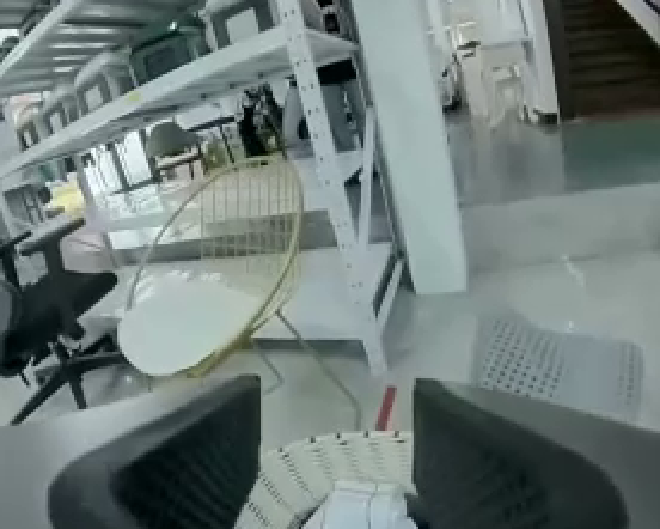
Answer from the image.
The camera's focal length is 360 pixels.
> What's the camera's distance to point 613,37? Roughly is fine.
Depth: 285 centimetres.
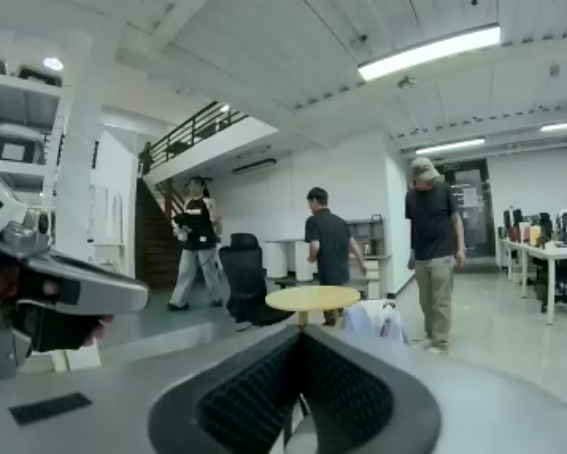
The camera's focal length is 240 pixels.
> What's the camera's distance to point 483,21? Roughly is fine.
Depth: 124 centimetres.
